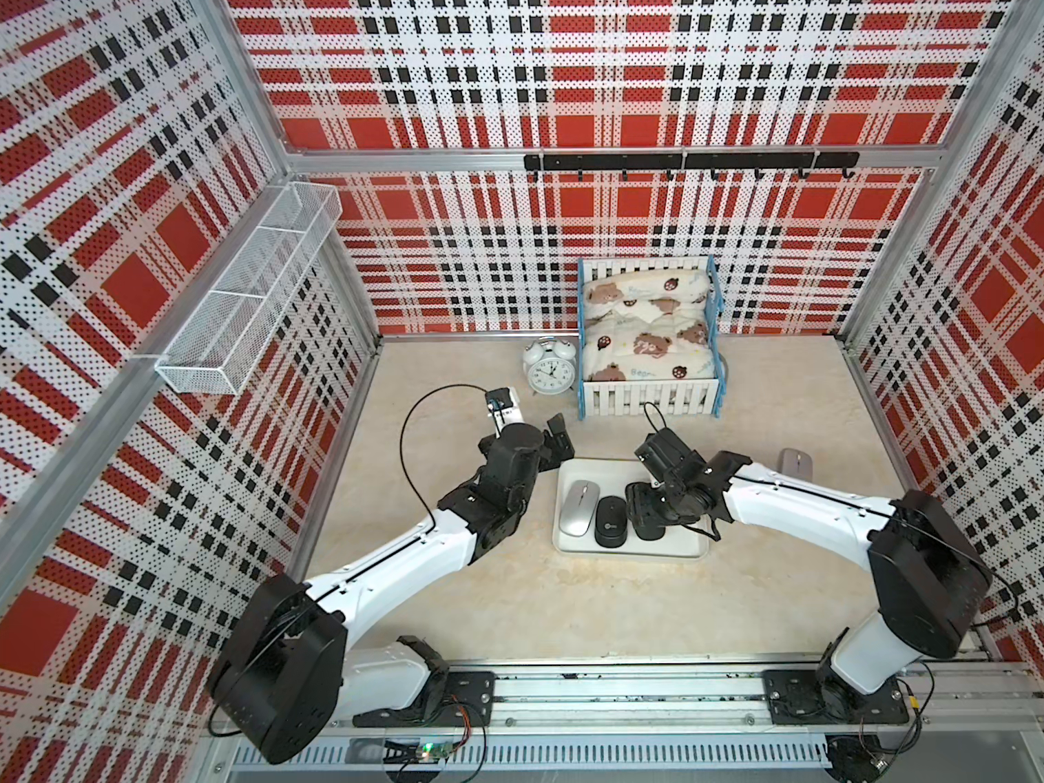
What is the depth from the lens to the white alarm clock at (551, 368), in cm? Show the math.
Real span ≈ 11.0 cm
Edges: (525, 368), (577, 368)
Apparent span = 577 - 525 = 52 px
Focal length ≈ 500 px
Distance = focal length × real span / apparent span = 500 × 11.0 / 52 = 105.8 cm
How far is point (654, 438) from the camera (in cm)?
69.5
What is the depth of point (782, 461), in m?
0.998
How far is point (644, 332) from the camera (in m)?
1.115
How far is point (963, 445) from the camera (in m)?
0.904
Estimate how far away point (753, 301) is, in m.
1.217
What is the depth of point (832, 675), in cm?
65.0
